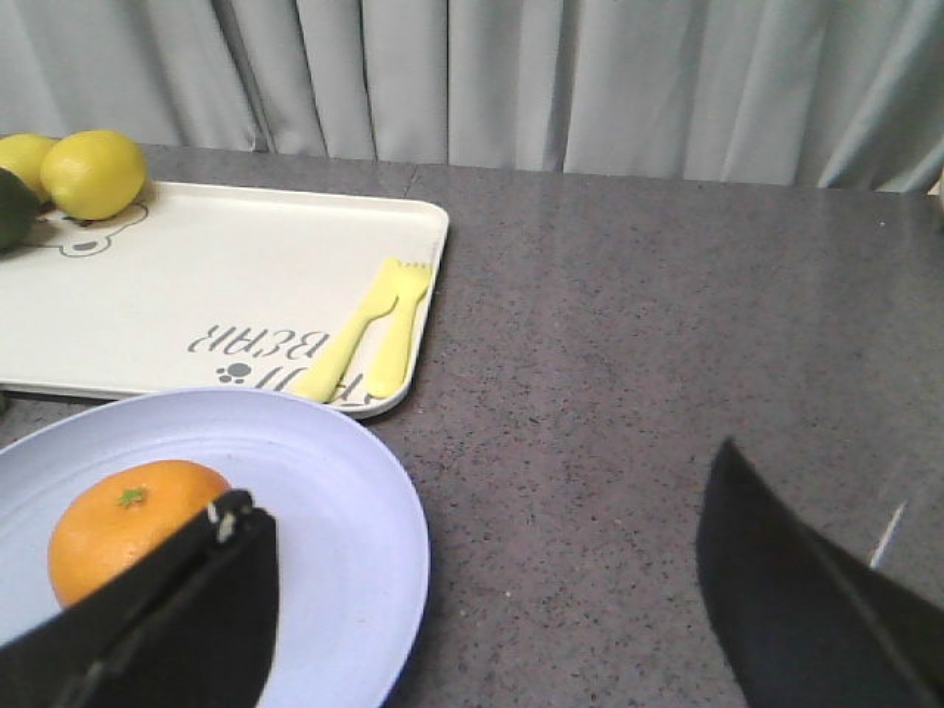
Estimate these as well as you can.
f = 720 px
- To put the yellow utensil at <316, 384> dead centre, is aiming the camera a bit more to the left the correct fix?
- yes
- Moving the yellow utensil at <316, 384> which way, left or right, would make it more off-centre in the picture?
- left
